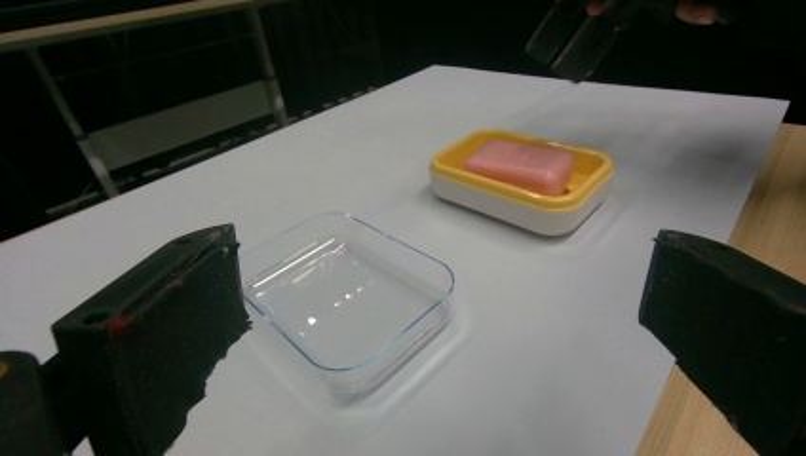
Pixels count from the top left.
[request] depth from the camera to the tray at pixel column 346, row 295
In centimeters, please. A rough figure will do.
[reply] 28cm
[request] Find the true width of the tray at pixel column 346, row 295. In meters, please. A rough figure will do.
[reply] 0.11m
